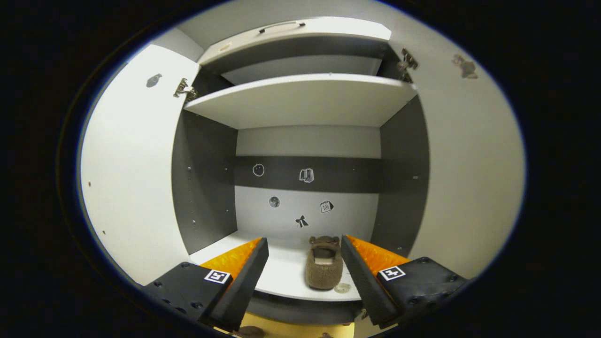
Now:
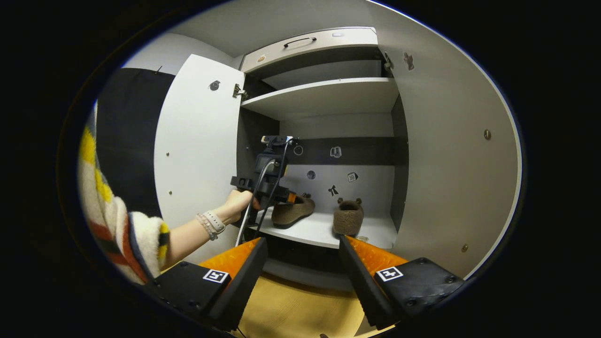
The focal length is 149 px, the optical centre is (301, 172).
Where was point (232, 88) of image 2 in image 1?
[176, 84]
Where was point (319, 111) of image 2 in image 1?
[289, 119]
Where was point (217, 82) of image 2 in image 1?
[158, 76]
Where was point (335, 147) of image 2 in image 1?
[306, 169]
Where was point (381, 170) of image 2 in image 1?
[362, 199]
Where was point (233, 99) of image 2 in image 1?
[175, 98]
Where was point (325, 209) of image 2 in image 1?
[292, 244]
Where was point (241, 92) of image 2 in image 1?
[187, 89]
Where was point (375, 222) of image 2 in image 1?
hidden
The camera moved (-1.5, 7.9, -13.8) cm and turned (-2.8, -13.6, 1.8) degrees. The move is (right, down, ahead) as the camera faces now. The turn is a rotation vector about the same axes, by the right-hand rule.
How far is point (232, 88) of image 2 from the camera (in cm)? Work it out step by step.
Match in image 1: (176, 84)
Lens distortion: too large to triangulate
Depth ≈ 38.5 cm
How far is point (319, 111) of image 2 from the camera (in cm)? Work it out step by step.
Match in image 1: (289, 119)
Lens distortion: too large to triangulate
Depth ≈ 53.5 cm
